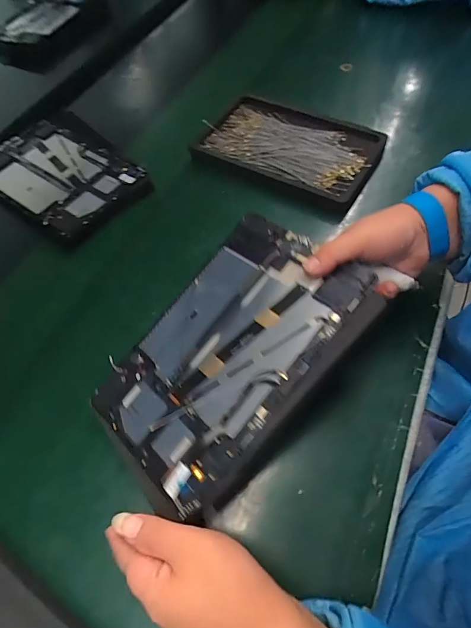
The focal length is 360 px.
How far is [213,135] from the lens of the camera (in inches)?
21.19

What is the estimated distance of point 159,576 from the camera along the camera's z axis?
227 mm

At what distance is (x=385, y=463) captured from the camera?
0.324m

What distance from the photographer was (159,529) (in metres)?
0.245

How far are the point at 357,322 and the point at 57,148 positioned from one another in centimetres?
53.3

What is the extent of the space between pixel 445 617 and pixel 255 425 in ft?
0.688

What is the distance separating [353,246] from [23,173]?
494mm

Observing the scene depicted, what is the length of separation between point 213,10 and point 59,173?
535 millimetres

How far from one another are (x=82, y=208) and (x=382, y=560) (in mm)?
505

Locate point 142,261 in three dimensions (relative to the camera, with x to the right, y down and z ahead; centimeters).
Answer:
(-11.6, -6.5, 45.3)

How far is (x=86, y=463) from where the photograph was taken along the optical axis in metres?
0.343

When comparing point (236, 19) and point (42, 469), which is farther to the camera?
point (236, 19)

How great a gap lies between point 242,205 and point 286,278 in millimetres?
189

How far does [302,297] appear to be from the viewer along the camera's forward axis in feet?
1.016

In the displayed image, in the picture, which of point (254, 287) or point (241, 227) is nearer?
point (254, 287)

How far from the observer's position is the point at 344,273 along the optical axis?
1.002ft

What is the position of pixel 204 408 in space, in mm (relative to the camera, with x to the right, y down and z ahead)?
(-25, 77, 299)

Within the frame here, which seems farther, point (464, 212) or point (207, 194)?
point (207, 194)

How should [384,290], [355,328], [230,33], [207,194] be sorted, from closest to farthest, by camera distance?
[355,328] < [384,290] < [207,194] < [230,33]

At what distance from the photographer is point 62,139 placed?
574mm

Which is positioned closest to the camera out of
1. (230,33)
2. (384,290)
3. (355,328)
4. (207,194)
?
(355,328)

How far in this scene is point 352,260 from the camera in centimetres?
30.2

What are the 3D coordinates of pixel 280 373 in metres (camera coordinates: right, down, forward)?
(0.035, 0.047, 0.288)
